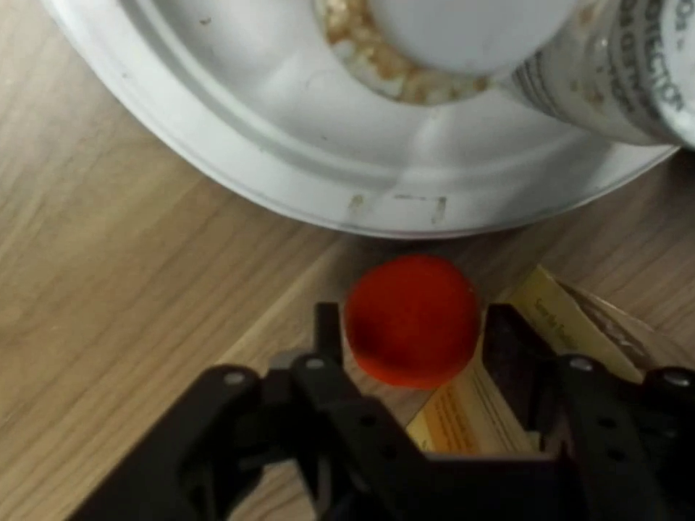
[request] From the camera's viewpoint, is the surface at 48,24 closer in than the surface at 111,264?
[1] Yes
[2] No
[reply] [1] Yes
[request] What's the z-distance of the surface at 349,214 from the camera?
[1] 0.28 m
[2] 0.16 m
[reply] [2] 0.16 m
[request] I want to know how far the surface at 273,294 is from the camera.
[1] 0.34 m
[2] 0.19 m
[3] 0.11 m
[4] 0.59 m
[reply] [2] 0.19 m
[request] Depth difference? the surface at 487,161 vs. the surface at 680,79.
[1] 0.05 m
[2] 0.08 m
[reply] [2] 0.08 m
